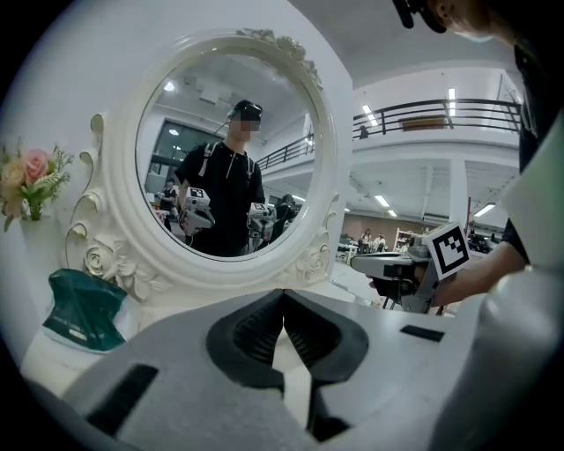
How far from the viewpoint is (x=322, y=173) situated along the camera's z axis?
15.57 inches

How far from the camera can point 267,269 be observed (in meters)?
0.300

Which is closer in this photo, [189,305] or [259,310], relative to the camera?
[259,310]

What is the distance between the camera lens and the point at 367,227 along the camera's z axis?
4.400m

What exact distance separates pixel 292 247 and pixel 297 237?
0.032 meters

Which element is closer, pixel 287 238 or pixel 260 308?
pixel 260 308

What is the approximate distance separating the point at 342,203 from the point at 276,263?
0.398 metres

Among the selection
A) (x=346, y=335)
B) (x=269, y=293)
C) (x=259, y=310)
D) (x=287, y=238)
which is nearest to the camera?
(x=346, y=335)

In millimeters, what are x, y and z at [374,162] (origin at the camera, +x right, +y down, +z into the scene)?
(1767, -1189, 2129)

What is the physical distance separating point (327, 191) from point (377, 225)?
204.14 inches

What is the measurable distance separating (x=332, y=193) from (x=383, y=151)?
259.9 cm

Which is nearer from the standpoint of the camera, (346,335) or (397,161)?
(346,335)

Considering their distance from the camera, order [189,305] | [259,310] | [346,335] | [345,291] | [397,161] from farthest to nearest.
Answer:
1. [397,161]
2. [345,291]
3. [189,305]
4. [259,310]
5. [346,335]

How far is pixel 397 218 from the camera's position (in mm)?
4092

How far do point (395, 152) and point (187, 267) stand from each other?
2955 millimetres

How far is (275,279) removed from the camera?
331 millimetres

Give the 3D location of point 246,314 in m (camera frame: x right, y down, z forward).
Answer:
(-0.022, 0.053, 0.069)

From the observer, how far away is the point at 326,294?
0.385 metres

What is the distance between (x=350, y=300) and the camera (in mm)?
359

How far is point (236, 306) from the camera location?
0.077 metres

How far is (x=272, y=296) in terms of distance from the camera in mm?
96

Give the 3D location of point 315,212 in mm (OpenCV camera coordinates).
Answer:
(93, -33, 379)

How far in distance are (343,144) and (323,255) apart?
0.458 m
